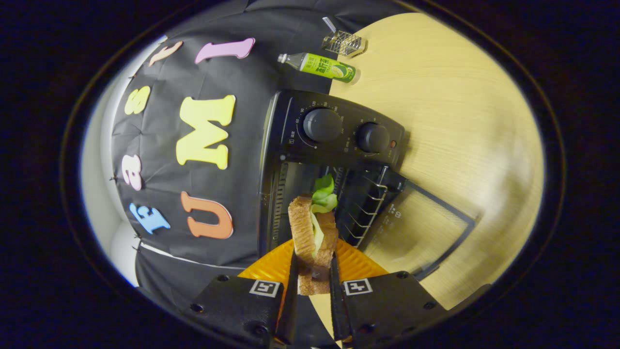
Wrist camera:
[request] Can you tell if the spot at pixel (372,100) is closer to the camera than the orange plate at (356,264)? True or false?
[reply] False
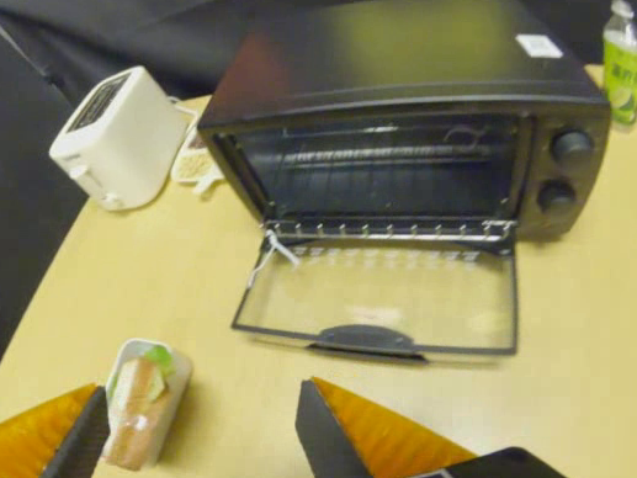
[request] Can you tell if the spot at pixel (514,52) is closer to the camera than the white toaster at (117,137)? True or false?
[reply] True
